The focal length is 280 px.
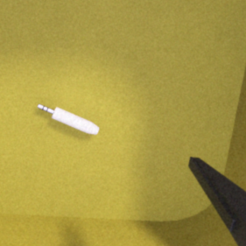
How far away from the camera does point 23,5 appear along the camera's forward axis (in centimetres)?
18.0

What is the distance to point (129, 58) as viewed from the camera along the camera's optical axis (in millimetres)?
204

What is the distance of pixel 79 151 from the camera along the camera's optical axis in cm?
24.5

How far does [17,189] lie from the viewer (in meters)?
0.27

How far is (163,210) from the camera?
0.926ft

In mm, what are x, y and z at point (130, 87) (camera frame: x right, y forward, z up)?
(5, 216, 27)

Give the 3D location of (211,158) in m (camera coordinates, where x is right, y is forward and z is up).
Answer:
(0.069, 0.252, -0.028)

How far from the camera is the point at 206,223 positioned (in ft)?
0.89

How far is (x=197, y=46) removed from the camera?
0.662 feet

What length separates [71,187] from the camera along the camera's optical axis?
26.6cm
